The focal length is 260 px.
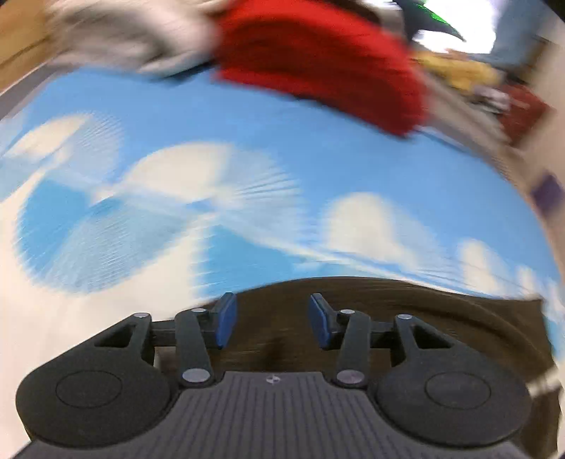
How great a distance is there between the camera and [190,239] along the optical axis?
0.303 meters

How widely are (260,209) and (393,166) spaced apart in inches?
14.20

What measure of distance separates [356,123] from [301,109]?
0.501ft

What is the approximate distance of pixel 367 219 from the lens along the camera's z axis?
1.347 feet

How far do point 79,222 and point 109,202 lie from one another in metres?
0.050

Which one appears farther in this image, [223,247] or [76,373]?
[223,247]

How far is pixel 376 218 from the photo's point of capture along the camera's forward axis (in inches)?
16.47

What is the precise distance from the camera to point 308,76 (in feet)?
1.787

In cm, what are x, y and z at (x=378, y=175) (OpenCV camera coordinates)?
(20.4, -12.0, 49.6)

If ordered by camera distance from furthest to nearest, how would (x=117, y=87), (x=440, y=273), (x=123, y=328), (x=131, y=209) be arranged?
(x=117, y=87) > (x=440, y=273) > (x=131, y=209) > (x=123, y=328)

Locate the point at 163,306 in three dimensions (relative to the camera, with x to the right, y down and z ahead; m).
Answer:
(-0.118, 0.075, 0.249)

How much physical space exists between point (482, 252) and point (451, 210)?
5.00 inches

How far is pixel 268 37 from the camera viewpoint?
455 millimetres

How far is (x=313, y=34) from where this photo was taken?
0.434 meters

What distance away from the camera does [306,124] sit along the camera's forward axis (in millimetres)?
534

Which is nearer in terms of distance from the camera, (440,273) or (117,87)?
(440,273)

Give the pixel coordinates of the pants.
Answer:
[435, 312]

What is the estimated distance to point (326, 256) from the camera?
13.57 inches
